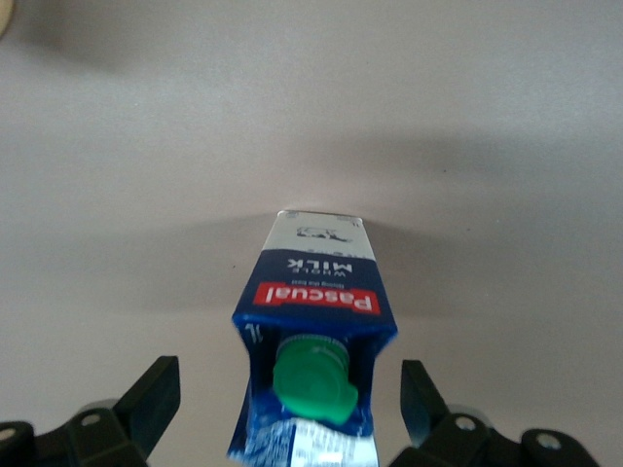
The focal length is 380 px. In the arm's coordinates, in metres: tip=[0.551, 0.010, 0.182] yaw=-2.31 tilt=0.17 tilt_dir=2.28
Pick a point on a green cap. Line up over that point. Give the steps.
Green cap: pixel (314, 389)
Where the gripper would land: (290, 380)
Error right in the image: about 0.011 m
Error up in the image: about 0.004 m
Image right, in the arm's axes = (cos(yaw), sin(yaw)) = (cos(-2.31), sin(-2.31)) = (-0.674, -0.739)
Image up, in the arm's axes = (-sin(yaw), cos(yaw)) = (0.739, -0.674)
Move = error right * image right + error up * image up = 0.011 * (-0.674, -0.739) + 0.004 * (0.739, -0.674) = (-0.004, -0.011) m
New position = tip + move = (0.551, 0.010) + (-0.004, -0.011) = (0.547, -0.001) m
Distance to move = sqrt((-0.004)^2 + (-0.011)^2) = 0.012 m
Lined up to begin with (within 0.02 m)? 0.012 < 0.02, so yes
